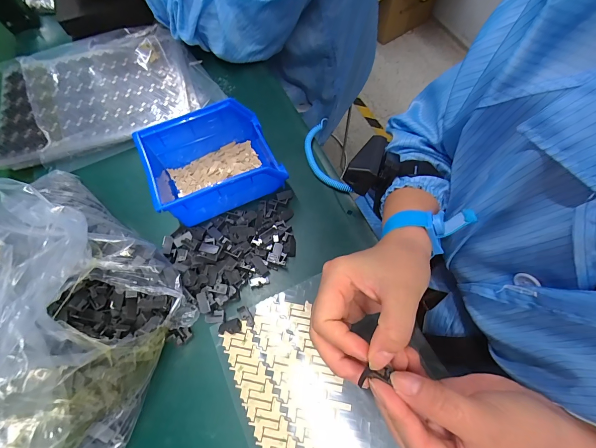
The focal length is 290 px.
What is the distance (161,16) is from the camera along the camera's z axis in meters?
0.419

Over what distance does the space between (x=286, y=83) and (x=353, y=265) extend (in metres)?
0.571

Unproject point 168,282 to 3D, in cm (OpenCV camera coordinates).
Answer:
(-12.5, 5.7, 27.9)

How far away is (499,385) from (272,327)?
0.632 ft

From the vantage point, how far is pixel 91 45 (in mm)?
439

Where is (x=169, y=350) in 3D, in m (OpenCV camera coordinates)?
(-0.130, 0.127, 0.292)

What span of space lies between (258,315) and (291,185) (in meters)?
0.162

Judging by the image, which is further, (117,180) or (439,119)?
(117,180)

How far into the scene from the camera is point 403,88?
154.7 centimetres

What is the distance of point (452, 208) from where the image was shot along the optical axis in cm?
28.0

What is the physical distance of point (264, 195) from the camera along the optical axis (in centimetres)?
35.5

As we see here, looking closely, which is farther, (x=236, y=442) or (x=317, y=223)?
(x=317, y=223)

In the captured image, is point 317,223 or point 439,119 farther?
point 317,223

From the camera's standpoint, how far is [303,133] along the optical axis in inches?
15.46

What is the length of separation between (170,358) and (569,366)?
1.079ft

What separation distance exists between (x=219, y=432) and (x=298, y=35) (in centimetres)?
61.4

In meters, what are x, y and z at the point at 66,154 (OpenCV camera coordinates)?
(-0.295, -0.088, 0.369)

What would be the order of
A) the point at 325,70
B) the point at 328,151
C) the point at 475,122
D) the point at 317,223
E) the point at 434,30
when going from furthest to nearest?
the point at 434,30 → the point at 328,151 → the point at 325,70 → the point at 317,223 → the point at 475,122

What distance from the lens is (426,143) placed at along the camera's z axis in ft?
0.981

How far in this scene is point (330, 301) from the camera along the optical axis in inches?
7.59

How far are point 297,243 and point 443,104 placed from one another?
0.204m

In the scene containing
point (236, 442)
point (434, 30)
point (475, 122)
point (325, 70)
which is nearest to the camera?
point (475, 122)

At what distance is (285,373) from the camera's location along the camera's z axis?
0.922 feet
